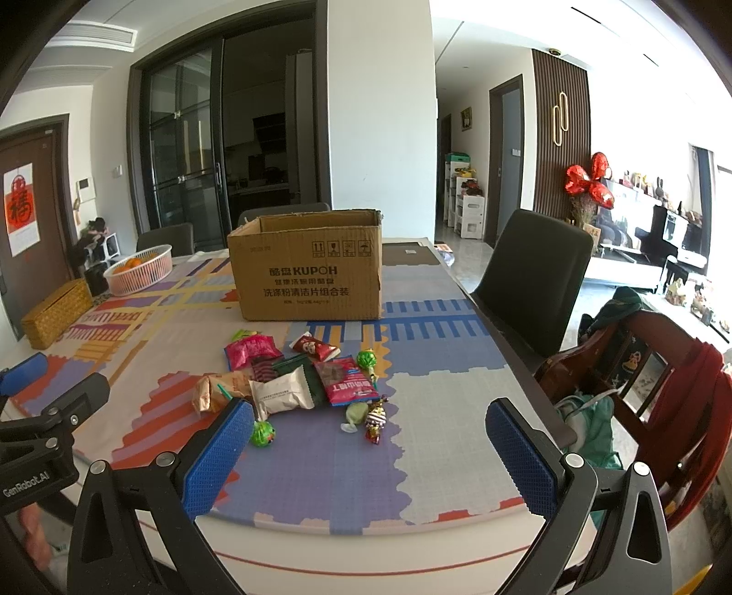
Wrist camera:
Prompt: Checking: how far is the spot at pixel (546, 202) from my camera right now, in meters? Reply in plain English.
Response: Seen from the camera, the spot at pixel (546, 202) lies at a depth of 2.074 m.

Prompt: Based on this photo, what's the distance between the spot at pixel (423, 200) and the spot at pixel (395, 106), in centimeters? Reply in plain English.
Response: In the real scene, the spot at pixel (423, 200) and the spot at pixel (395, 106) are separated by 56.7 cm, point to point.

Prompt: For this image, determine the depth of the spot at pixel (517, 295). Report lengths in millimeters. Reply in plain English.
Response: In this image, the depth of the spot at pixel (517, 295) is roughly 755 mm.

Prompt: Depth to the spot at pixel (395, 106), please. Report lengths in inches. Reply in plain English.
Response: Looking through the camera, the spot at pixel (395, 106) is about 47.5 in away.

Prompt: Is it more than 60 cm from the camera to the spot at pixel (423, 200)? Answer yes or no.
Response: yes

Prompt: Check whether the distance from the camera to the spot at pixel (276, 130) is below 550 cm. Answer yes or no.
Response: yes

